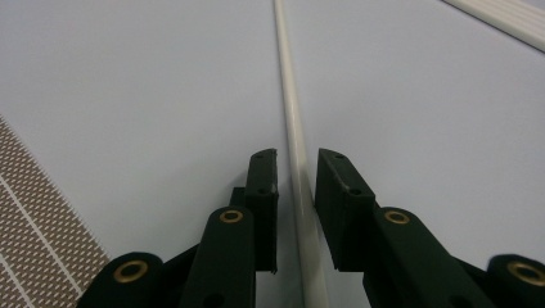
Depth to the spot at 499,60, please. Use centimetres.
15.6

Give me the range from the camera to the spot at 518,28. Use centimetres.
16.3

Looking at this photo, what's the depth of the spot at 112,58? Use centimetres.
15.1

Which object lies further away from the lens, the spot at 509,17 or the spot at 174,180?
spot at 509,17

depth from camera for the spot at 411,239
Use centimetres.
6.1

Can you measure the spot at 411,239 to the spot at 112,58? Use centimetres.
16.4

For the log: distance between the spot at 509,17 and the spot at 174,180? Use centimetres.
21.5

